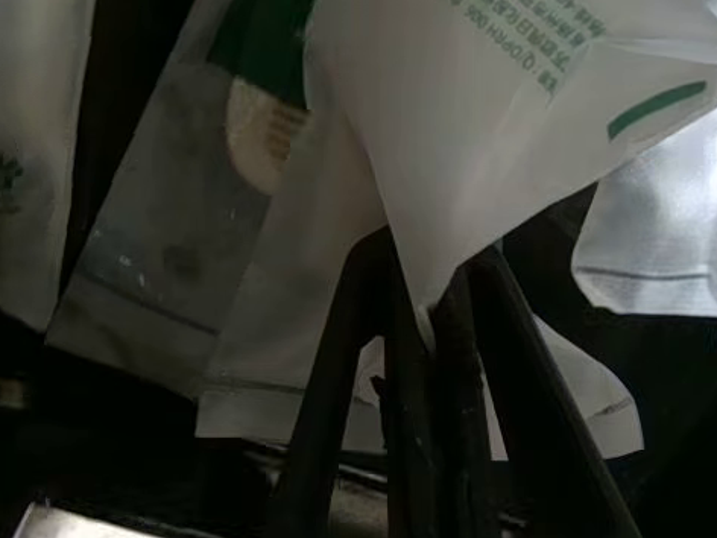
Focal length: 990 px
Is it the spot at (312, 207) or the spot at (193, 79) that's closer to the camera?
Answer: The spot at (312, 207).
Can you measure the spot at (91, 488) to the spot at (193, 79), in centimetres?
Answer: Approximately 7.2 centimetres.
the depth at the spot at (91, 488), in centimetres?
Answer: Approximately 16.8 centimetres.
